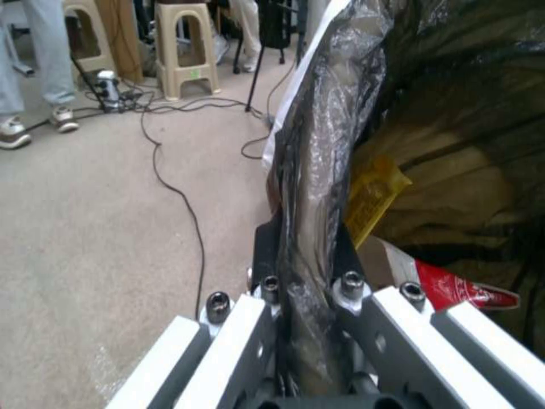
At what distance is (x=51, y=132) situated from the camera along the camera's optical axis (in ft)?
4.307

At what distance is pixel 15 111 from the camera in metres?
1.170

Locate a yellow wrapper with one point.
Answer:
(372,196)

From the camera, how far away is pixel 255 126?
4.841ft

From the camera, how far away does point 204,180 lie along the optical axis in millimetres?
1097

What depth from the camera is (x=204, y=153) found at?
1.251m

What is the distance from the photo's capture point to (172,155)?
122.0 cm

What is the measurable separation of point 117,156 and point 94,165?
91mm

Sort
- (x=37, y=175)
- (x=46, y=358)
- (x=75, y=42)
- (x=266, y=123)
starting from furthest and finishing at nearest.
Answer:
(x=75, y=42) > (x=266, y=123) > (x=37, y=175) > (x=46, y=358)

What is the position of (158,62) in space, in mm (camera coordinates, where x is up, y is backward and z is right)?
(670, -1722, -710)

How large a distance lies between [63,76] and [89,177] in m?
0.474

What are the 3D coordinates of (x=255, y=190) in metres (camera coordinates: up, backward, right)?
(0.047, -1.069, -0.062)

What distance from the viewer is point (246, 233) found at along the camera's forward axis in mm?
896

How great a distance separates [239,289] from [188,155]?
2.142 feet

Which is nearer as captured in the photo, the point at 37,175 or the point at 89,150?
the point at 37,175

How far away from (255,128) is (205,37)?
0.581 metres

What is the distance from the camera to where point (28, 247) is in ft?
2.653
